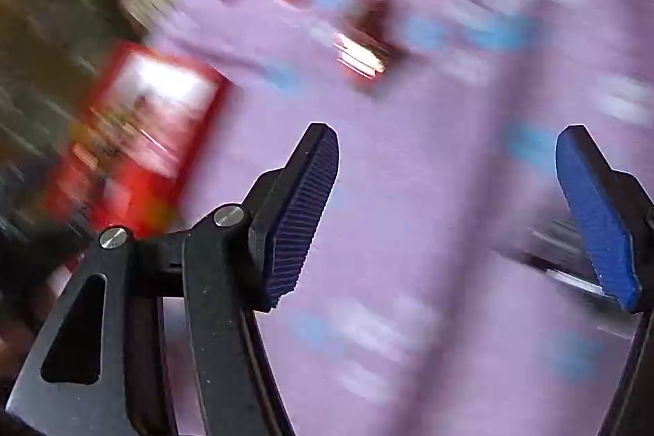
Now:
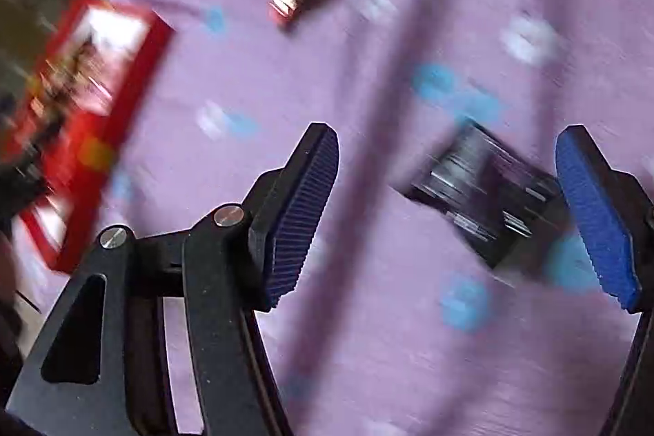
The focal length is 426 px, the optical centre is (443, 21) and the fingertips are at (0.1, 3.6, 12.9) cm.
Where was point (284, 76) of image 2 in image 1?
[367, 138]
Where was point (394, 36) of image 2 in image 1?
[487, 98]
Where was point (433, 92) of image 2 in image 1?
[533, 154]
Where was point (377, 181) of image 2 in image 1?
[479, 244]
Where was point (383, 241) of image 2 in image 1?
[491, 305]
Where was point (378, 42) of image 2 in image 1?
[470, 104]
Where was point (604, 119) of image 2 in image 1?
out of view
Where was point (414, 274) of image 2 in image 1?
[520, 334]
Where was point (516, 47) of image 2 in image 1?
[613, 106]
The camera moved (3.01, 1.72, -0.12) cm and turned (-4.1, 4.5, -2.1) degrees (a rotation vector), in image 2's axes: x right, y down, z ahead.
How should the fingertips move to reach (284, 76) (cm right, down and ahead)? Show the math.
In image 1: (367, 138)
Lens distortion: too large to triangulate
Depth: about 25.0 cm
Right of the camera: about -9.9 cm
Down from the camera: about 3.4 cm
From the fingertips = (right, down, depth) - fingertips = (-9.9, 3.4, 25.0) - (0.1, 3.6, 12.9) = (-10.0, -0.2, 12.1) cm
Would closing now pinch that exact spot? no
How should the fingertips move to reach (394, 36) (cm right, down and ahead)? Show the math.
In image 1: (487, 98)
Lens distortion: small
Without the rotation = (487, 98) rotated by (4.1, -4.5, 2.1) degrees = (451, 67)
Shift in x = 451 - 394 = 57 px
Pixels from centre = 451 - 443 = 8 px
Depth = (focal length * move right - pixels from centre * move ahead) / shift = (426 * 3.01 - 8 * (-0.12)) / 57 = (1282.26 - (-0.96)) / 57 = 1283.22 / 57 = 22.5 cm
Right of the camera = (x - centre x) * depth / focal length = (394 - 443) * 22.5 / 426 = -2.6 cm
Down from the camera = (y - centre y) * depth / focal length = (36 - 21) * 22.5 / 426 = 0.8 cm
From the fingertips = (right, down, depth) - fingertips = (-2.6, 0.8, 22.5) - (0.1, 3.6, 12.9) = (-2.7, -2.8, 9.6) cm
Would closing now pinch that exact spot? no
